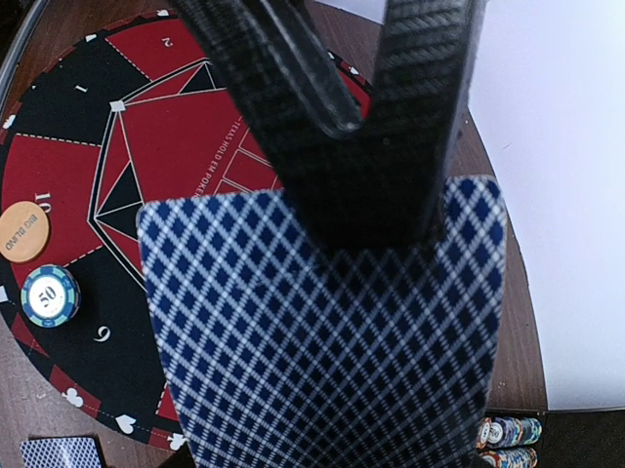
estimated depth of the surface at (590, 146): 39.1 cm
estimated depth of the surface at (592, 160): 39.1 cm
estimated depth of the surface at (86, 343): 18.7 cm
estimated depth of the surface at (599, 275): 38.5 cm
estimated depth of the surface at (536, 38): 44.1 cm
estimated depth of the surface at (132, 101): 25.9 cm
